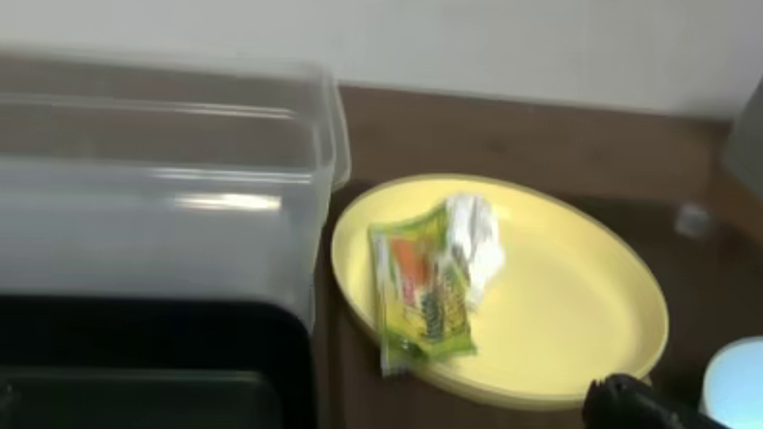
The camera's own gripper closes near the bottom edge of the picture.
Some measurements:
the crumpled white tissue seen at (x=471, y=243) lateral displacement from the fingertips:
Right by 9.8 cm.
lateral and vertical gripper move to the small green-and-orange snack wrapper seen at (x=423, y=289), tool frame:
Right by 6.4 cm, down by 12.0 cm.
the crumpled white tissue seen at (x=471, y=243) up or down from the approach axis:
Down.
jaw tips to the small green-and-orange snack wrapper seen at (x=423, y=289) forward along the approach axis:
20.2 cm.
